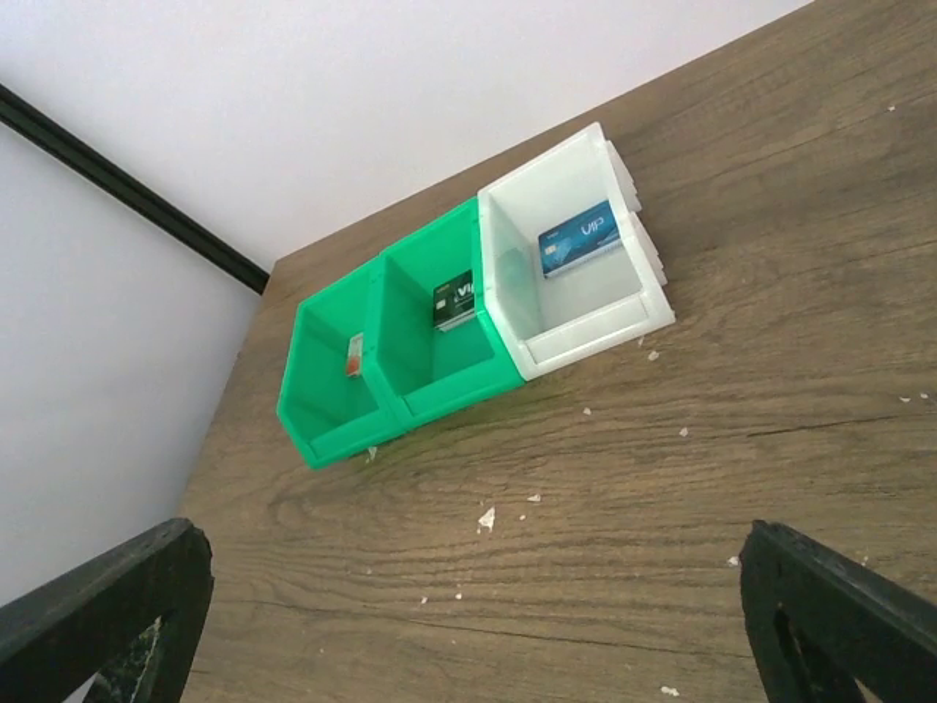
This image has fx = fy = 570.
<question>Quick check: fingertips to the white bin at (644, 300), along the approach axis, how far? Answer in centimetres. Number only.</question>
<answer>30.1</answer>
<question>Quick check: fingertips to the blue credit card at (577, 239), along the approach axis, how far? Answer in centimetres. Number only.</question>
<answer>43.6</answer>
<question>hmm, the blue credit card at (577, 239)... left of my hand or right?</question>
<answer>right</answer>
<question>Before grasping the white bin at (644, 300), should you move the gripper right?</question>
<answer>yes</answer>
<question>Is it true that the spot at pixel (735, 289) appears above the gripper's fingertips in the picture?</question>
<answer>yes</answer>
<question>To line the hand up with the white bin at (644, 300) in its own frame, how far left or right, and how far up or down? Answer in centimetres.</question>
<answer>11.8 right; 6.3 down</answer>
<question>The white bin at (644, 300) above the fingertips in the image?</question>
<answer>yes</answer>
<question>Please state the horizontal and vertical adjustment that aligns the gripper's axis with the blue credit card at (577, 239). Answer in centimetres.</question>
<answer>9.3 right; 5.4 down</answer>
